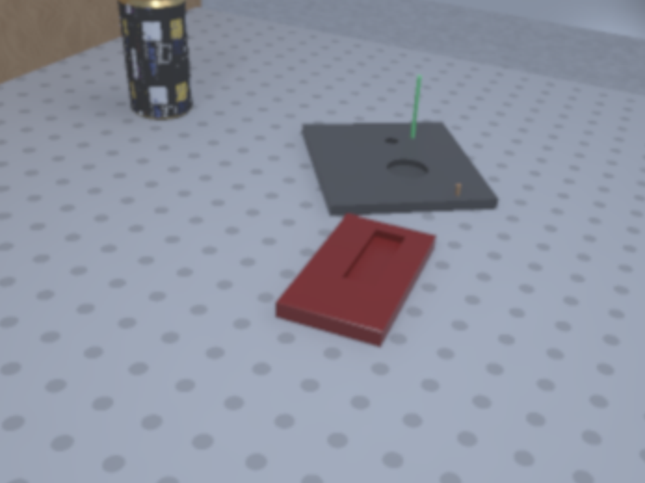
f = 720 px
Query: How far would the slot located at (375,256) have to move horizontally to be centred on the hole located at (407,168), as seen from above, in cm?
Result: 16.5
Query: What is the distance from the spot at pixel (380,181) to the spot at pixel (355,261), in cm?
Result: 13.6
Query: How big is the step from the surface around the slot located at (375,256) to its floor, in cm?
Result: 0.7
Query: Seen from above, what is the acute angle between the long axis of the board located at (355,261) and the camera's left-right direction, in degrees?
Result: 67
